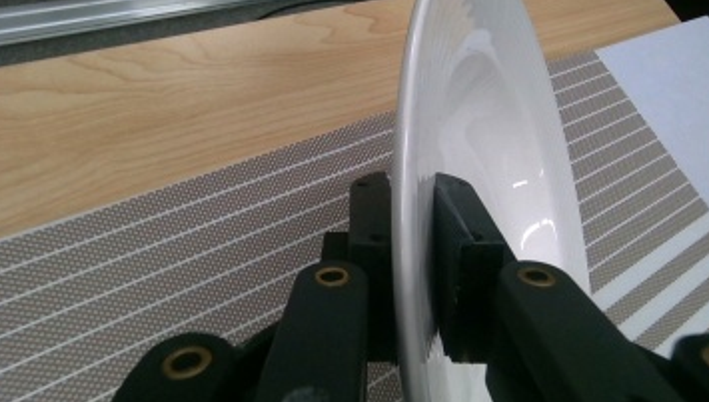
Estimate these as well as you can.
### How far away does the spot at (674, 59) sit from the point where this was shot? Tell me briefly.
Estimated at 14.6 inches.

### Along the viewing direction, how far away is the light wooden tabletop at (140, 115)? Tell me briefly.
Roughly 9.6 inches.

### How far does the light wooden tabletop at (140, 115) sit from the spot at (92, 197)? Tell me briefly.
About 2.1 inches apart.

